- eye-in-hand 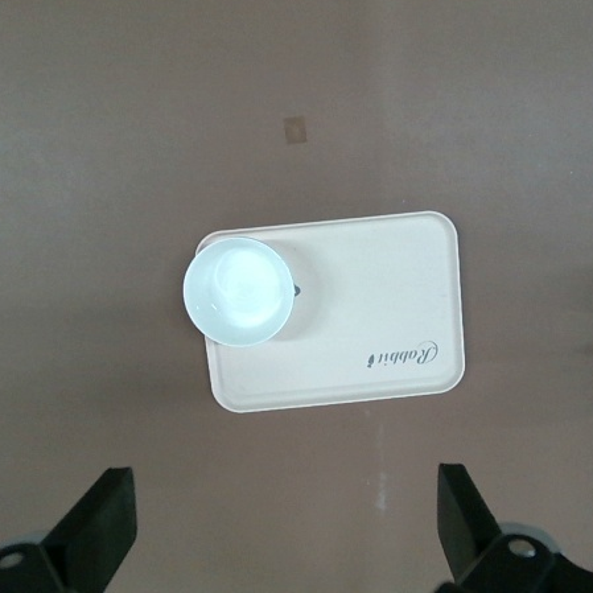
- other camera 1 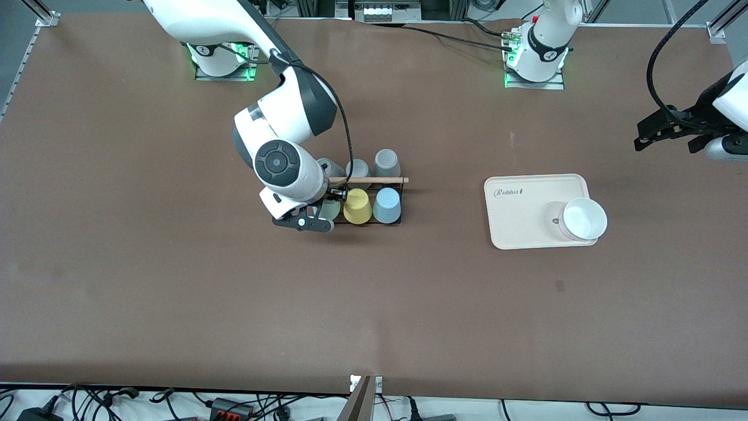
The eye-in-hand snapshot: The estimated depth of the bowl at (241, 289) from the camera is 23 inches.
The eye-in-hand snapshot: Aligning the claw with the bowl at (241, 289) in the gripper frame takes 3 inches left and 1 inch up.
